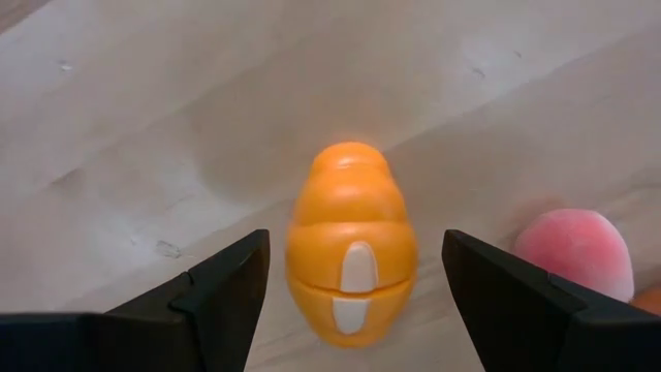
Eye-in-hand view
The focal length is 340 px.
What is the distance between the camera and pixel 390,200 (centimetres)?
Looks like 10.0 centimeters.

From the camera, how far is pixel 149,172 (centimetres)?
It's roughly 12.0 centimeters from the lens.

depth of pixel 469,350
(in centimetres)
About 14.8 centimeters from the camera.

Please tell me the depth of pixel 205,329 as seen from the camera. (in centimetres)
6.3 centimeters from the camera.

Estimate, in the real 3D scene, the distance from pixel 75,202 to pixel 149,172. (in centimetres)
~3.3 centimeters

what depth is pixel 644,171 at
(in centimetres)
Pixel 644,171 sits about 11.8 centimeters away.

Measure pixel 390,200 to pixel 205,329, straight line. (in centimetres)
Somewhere around 6.0 centimeters.

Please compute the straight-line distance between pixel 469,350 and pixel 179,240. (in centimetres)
It's about 13.3 centimeters.

